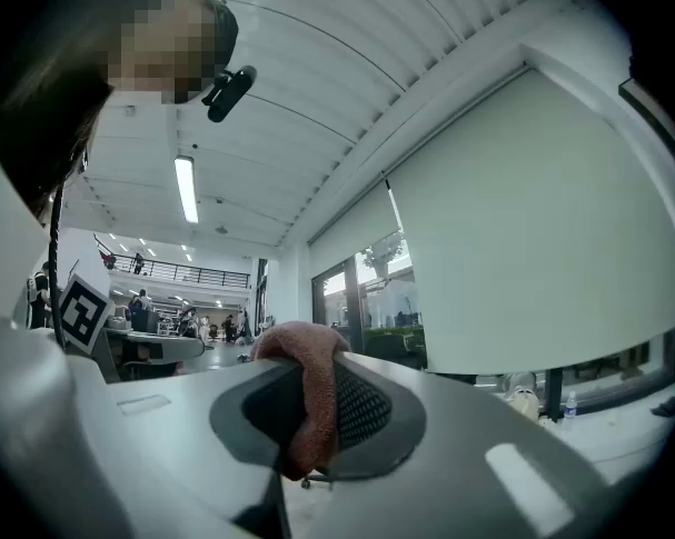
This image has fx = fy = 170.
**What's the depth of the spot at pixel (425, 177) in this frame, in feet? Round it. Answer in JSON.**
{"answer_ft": 4}

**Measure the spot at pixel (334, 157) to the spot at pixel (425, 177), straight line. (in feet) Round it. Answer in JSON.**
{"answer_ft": 4}

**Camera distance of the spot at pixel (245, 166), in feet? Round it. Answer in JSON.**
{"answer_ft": 5}

